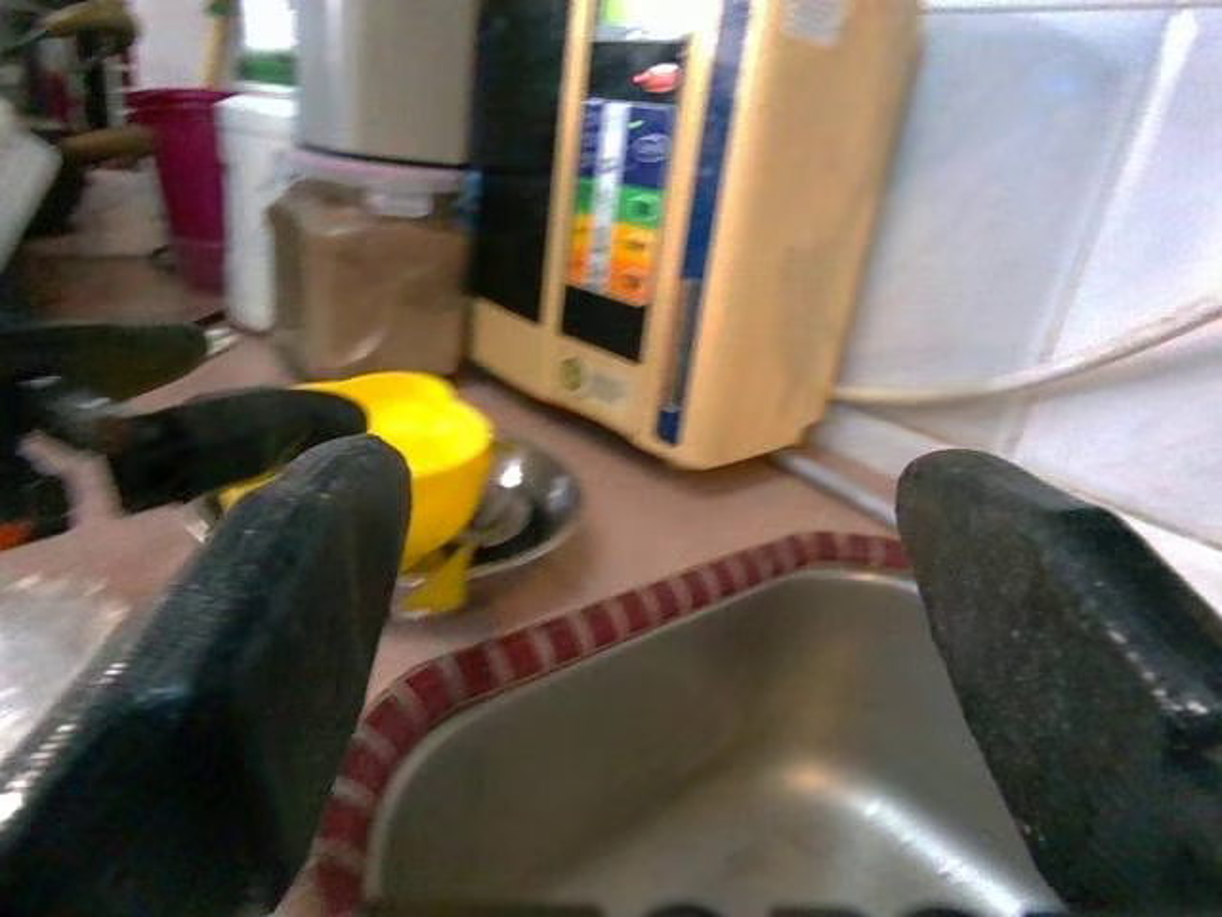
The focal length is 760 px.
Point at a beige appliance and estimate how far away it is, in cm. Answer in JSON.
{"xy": [726, 230], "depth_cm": 36.2}
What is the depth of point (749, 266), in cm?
37.2
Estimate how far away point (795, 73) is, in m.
0.346
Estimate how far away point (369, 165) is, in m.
0.458
